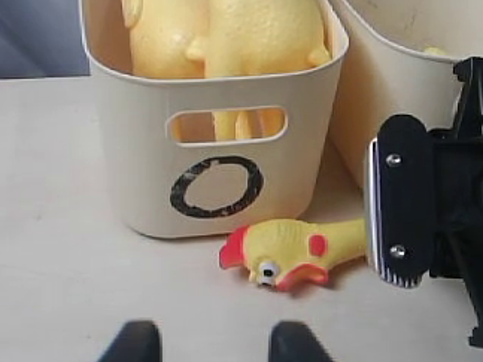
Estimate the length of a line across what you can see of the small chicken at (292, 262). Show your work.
Real span ≈ 4.7 cm
Endpoints: (292, 219), (293, 287)
Span in pixels = √((293 - 292)² + (287 - 219)²) = 68 px
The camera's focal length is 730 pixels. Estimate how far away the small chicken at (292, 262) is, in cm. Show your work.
Distance from the camera = focal length · real span / span in pixels = 730 · 4.7 / 68 = 50.5 cm
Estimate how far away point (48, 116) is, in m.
0.67
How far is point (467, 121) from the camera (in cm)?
39.4
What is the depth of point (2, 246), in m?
0.54
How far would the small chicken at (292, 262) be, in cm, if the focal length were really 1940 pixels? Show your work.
Distance from the camera = focal length · real span / span in pixels = 1940 · 4.7 / 68 = 134.1 cm
